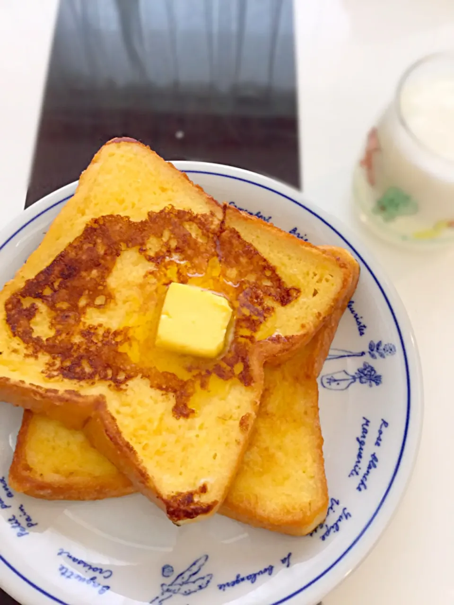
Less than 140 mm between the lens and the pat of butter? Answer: no
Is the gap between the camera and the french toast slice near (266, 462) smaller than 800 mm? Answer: yes
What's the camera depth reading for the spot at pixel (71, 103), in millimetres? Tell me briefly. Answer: About 408 mm from the camera.
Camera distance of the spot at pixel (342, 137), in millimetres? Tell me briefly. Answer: 404 mm.
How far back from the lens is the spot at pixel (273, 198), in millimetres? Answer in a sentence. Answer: The camera is 362 mm from the spot at pixel (273, 198).
